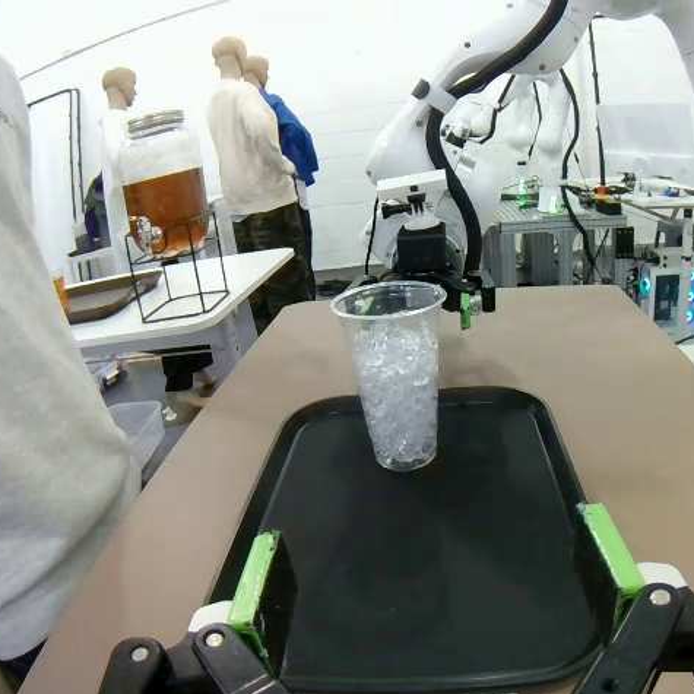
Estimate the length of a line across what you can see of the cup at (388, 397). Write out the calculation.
Real span ≈ 16.3 cm
Endpoints: (388, 282), (388, 469)
Span in the image = 469 - 282 = 187 px
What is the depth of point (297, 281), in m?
2.271
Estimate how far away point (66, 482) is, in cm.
39.8
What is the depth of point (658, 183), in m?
2.255
